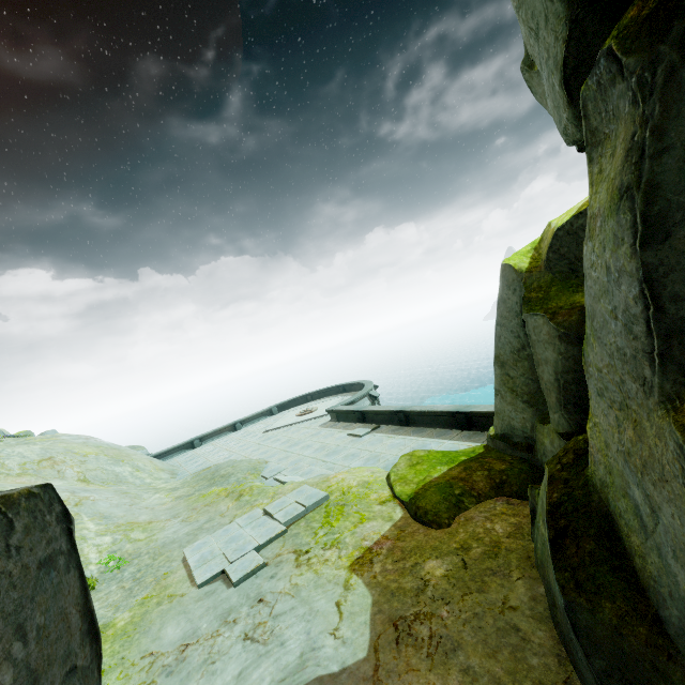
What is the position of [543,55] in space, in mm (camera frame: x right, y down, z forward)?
(3078, -4408, 5254)

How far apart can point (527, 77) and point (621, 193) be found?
596 centimetres

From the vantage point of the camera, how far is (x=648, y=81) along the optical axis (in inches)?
114

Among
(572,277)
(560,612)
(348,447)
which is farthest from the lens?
(348,447)

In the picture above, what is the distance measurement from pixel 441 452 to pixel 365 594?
219 inches

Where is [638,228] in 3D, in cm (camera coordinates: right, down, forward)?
(258, -99, 298)

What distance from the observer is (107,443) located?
23609 mm

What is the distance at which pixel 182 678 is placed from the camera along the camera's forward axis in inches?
233

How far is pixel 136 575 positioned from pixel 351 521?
20.8ft

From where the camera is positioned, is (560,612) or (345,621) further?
(345,621)

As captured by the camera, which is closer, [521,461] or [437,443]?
[521,461]

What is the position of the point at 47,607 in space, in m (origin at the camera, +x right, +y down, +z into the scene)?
(-1.23, 1.11, 1.43)

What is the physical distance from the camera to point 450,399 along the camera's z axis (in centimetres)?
6328

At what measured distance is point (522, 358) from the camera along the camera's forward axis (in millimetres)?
9016

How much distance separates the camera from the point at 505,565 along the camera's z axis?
5961mm

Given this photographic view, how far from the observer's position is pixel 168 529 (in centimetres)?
1223

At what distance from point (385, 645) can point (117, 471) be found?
20.5 meters

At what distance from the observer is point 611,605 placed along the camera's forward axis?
3.53 m

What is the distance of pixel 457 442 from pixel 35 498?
13.5 m

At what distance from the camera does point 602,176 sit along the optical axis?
12.5 feet

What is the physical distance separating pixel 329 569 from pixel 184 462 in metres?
21.2

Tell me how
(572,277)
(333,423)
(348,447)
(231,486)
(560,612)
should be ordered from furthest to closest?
(333,423) → (348,447) → (231,486) → (572,277) → (560,612)

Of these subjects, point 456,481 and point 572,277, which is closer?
point 572,277
